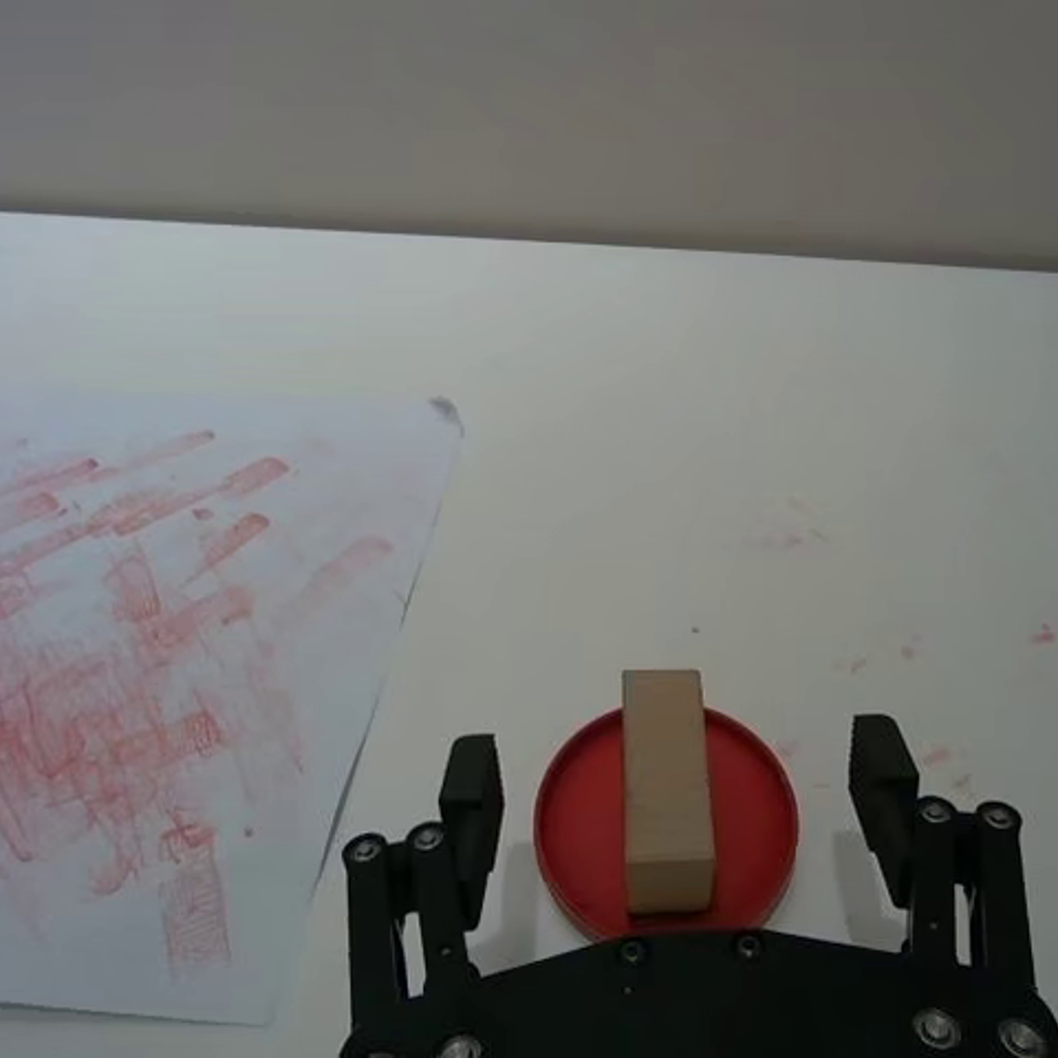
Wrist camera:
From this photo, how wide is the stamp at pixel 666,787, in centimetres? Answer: Probably around 1.9 centimeters.
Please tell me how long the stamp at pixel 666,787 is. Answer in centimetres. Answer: Roughly 5.5 centimeters at its longest.
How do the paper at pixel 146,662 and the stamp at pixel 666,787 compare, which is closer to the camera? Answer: The stamp is closer.
